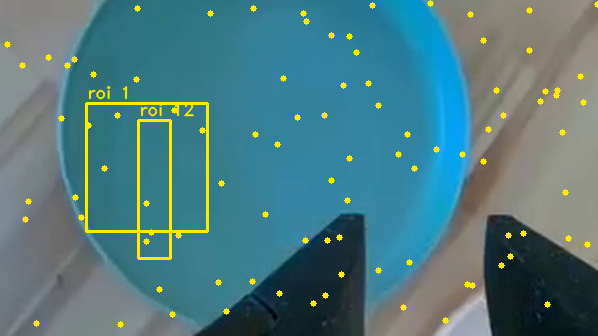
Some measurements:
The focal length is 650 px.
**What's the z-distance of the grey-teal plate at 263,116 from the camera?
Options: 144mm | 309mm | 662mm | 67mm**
309mm

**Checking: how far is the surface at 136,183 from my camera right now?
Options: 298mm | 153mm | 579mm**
298mm

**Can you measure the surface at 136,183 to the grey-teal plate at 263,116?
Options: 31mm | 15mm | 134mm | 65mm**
65mm

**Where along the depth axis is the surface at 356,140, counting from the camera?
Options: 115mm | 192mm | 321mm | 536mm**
321mm

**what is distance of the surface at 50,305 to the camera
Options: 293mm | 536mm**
293mm

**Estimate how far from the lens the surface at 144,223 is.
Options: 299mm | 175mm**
299mm

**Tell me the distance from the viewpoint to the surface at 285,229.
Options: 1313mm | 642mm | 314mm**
314mm

